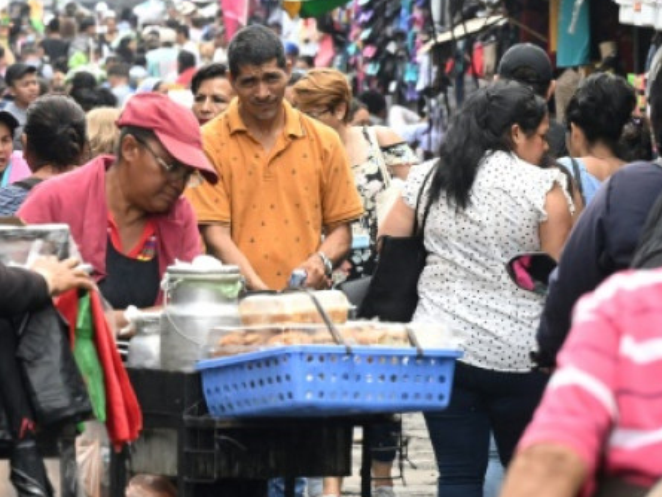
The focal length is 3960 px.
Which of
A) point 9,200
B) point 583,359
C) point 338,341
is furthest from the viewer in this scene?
point 9,200

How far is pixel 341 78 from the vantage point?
19.9m

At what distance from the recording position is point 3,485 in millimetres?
11792

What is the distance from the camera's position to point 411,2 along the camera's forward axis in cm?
4232

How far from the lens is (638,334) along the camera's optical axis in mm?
6497

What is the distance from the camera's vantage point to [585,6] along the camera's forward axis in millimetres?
30007

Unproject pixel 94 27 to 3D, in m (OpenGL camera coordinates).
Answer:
(-4.51, 4.22, -75.52)

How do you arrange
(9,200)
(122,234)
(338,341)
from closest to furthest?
(338,341) < (122,234) < (9,200)

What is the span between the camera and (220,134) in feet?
54.4

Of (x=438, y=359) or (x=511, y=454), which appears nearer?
(x=438, y=359)

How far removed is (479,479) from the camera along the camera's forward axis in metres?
14.8

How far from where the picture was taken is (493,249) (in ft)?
48.2

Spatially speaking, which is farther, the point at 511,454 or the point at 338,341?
the point at 511,454

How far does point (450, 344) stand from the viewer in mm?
11938

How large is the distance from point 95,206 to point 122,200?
17cm

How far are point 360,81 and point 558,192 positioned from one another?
35424 millimetres

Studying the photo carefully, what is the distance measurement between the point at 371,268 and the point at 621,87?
5772 millimetres

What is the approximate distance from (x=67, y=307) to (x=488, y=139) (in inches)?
141

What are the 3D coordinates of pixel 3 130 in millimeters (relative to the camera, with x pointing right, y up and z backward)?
(-1665, 602, -20119)

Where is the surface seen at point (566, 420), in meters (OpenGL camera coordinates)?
(0.38, -0.28, -6.44)

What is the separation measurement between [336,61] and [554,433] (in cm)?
4787

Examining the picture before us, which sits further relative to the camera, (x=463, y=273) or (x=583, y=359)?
(x=463, y=273)

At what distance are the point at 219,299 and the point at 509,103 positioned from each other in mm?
2538
